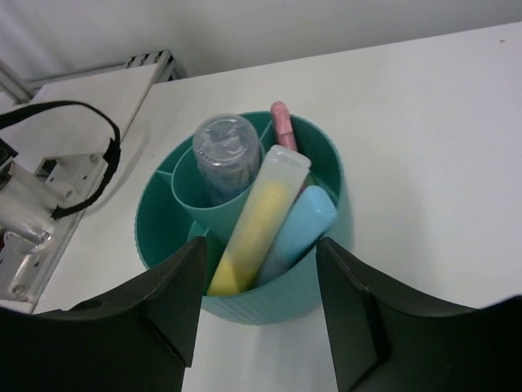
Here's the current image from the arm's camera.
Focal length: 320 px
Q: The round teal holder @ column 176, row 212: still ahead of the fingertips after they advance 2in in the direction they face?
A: yes
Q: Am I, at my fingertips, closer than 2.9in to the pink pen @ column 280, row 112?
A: no
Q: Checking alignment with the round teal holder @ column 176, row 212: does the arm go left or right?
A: left
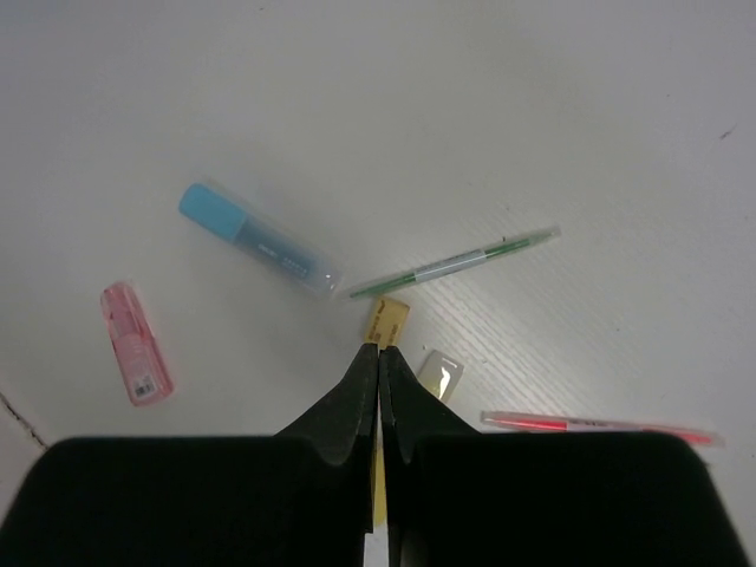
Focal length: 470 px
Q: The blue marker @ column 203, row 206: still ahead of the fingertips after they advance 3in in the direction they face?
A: yes
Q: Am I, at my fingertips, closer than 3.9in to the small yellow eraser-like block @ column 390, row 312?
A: no
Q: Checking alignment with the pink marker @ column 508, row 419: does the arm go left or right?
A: right
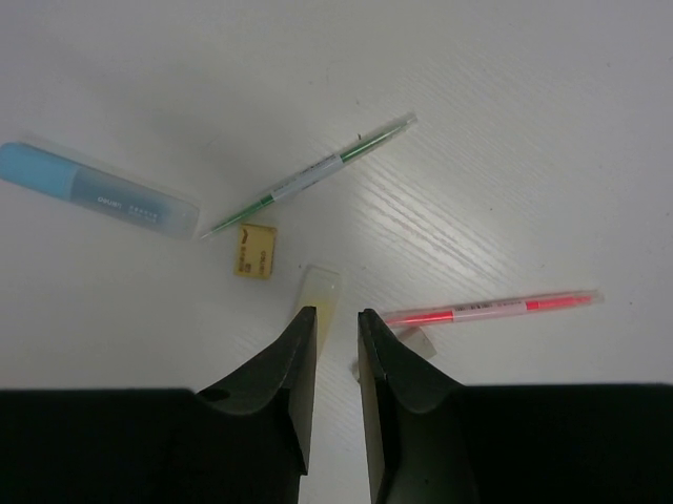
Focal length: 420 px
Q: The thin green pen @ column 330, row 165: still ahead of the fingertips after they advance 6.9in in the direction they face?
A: no
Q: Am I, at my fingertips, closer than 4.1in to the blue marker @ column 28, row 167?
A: no
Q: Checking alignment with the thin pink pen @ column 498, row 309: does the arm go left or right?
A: right
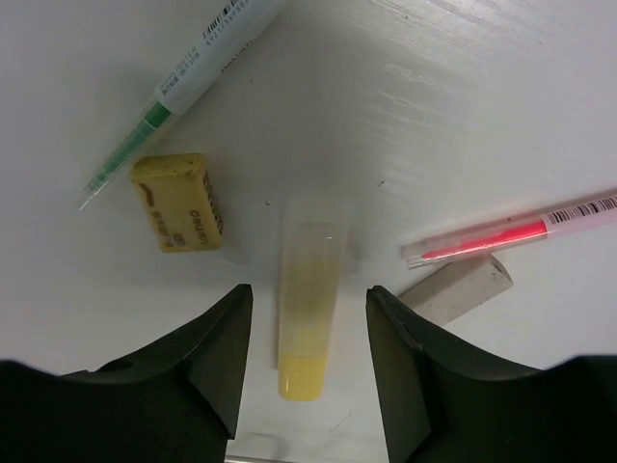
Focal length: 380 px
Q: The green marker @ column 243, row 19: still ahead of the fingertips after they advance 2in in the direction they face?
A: no
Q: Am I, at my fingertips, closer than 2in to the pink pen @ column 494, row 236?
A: no
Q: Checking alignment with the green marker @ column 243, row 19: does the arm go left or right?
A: left
